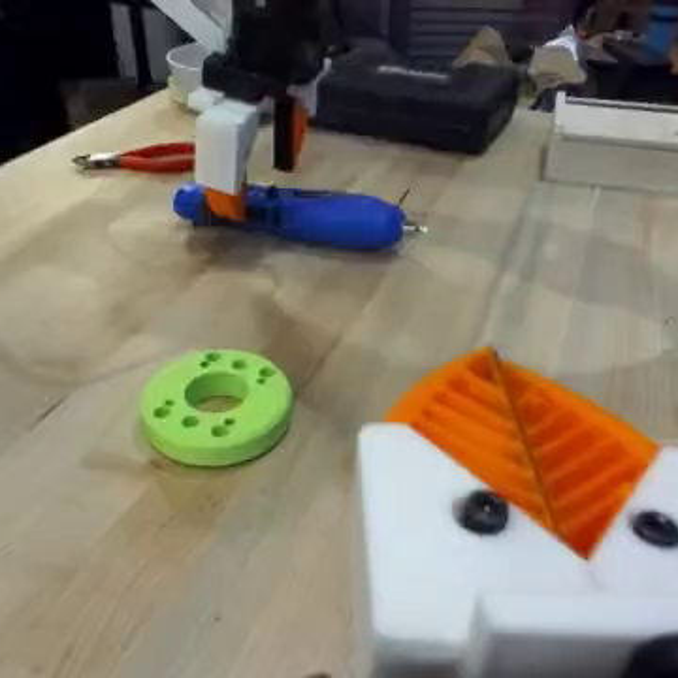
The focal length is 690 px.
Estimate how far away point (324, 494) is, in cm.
37.2
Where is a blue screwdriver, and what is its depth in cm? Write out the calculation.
Pixel: (317, 217)
Opposite edges: (174, 199), (422, 230)
Span in the image = √((422 - 174)² + (230 - 199)²) = 250 px
Real span ≈ 22.5 cm
Depth = focal length × real span / span in the image = 690 × 22.5 / 250 = 62.1 cm
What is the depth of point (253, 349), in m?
0.48
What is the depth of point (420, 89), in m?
0.78
